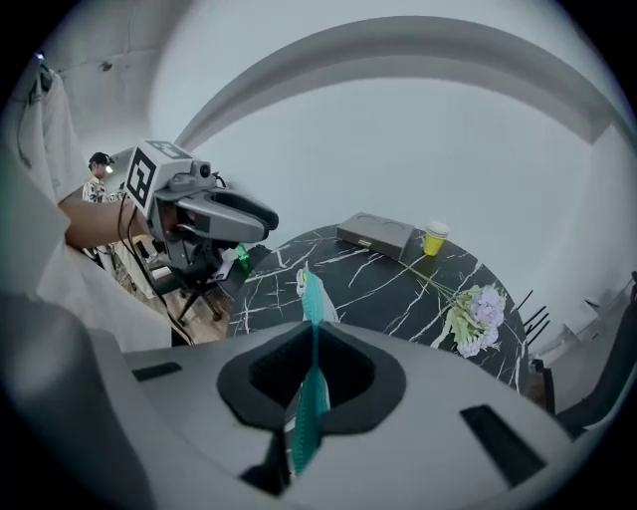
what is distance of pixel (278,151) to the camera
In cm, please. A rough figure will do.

72

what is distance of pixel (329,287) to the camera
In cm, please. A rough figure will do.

38

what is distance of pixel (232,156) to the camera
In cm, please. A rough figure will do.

91

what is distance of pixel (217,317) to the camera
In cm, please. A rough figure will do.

98

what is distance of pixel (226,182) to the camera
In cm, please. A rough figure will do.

111

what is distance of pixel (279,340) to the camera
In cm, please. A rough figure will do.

8

